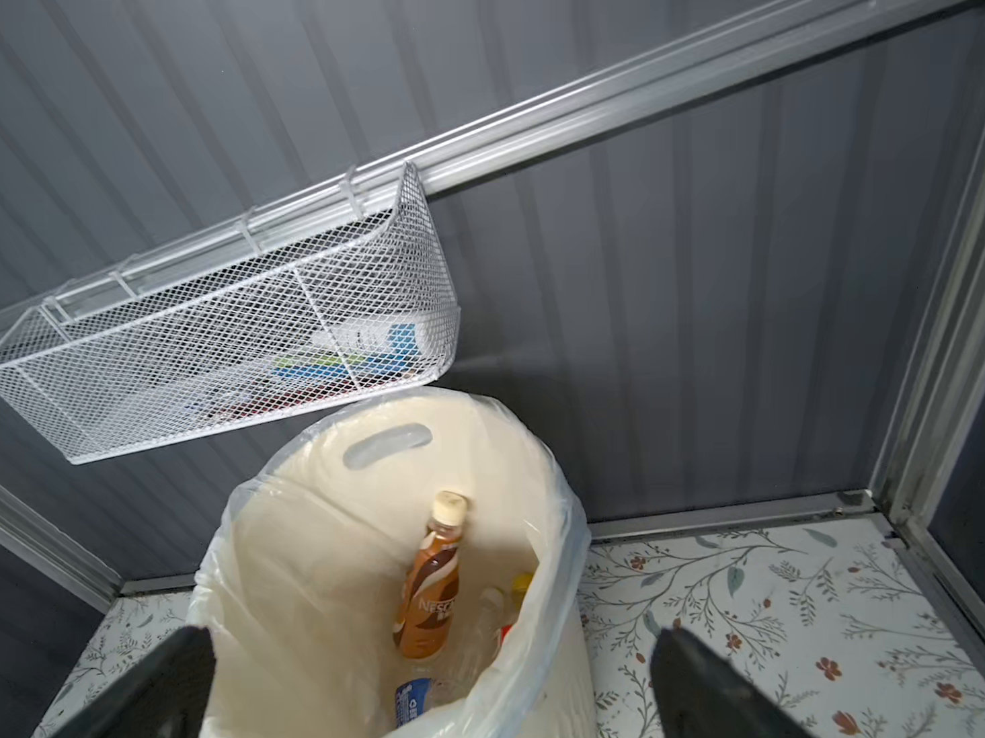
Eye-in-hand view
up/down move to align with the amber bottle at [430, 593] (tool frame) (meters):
down by 0.280
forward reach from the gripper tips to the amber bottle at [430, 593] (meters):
0.255
